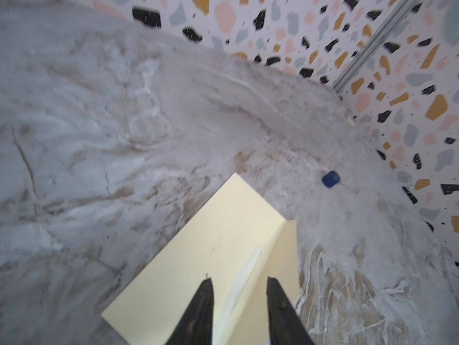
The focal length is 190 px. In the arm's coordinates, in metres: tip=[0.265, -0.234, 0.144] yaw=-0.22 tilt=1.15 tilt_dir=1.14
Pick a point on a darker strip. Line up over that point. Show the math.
Darker strip: pixel (286, 254)
Spot straight below the gripper: (181, 315)
Error right in the picture ≈ 0.133 m
Error up in the picture ≈ 0.070 m
Picture right, in the arm's axes = (cos(yaw), sin(yaw)) = (cos(-0.22), sin(-0.22)) = (0.976, -0.218)
Picture up, in the arm's axes = (-sin(yaw), cos(yaw)) = (0.218, 0.976)
Move = error right × picture right + error up × picture up = 0.133 × (0.976, -0.218) + 0.070 × (0.218, 0.976) = (0.145, 0.039) m
Goal = tip + move = (0.265, -0.234) + (0.145, 0.039) = (0.410, -0.195) m
Length of the move = √(0.145² + 0.039²) = 0.150 m
Lined up to begin with (within 0.02 m)? 0.150 ≥ 0.02, so no
